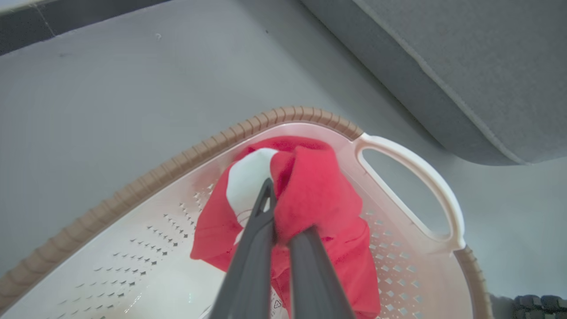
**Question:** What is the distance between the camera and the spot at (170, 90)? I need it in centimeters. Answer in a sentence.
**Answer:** The spot at (170, 90) sits about 30 centimetres away.

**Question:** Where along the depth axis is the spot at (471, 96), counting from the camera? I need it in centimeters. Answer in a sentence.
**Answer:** It's 26 centimetres away.

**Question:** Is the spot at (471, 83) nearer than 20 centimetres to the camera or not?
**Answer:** Nope

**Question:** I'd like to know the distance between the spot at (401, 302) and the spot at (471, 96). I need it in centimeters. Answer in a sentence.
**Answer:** I get 25 centimetres.

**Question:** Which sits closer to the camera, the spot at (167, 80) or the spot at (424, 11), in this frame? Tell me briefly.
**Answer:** Closer: the spot at (424, 11)

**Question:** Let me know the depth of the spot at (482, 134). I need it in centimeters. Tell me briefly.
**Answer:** Estimated at 27 centimetres.

